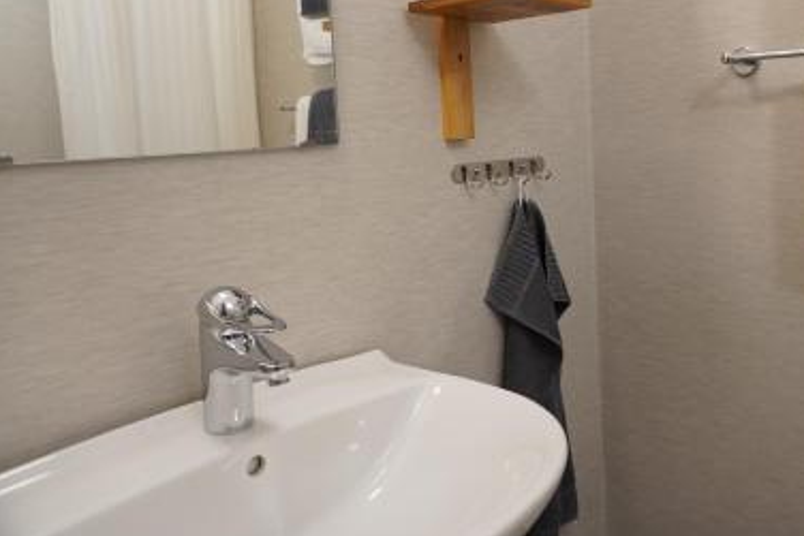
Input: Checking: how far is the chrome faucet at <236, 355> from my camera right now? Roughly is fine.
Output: 73 centimeters
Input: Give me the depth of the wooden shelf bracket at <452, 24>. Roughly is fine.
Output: 104 centimeters
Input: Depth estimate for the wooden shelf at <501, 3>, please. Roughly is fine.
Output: 95 centimeters
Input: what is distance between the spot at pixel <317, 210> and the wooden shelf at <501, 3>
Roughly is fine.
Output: 33 centimeters
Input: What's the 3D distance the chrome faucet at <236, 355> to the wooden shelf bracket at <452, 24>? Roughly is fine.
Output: 51 centimeters
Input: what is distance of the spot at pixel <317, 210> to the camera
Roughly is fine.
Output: 90 centimeters
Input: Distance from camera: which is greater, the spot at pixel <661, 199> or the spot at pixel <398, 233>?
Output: the spot at pixel <661, 199>
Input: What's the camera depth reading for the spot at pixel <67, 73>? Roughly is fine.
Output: 73 centimeters
